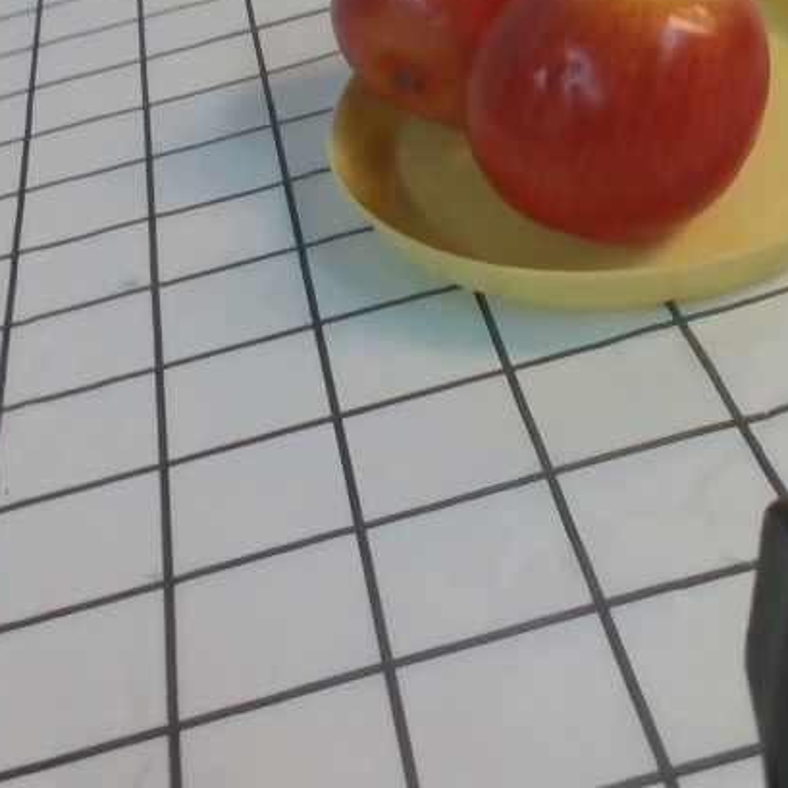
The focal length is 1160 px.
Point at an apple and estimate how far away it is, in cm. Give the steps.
Pixel: (617, 95)
Edge pixels: (485, 40), (758, 130)
Span in pixels = √((758 − 485)² + (130 − 40)²) = 287 px
Actual span ≈ 7.5 cm
Distance from the camera = focal length × actual span ÷ span in pixels = 1160 × 7.5 ÷ 287 = 30.3 cm
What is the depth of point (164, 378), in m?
0.34
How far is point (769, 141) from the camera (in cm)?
35.7
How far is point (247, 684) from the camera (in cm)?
25.9
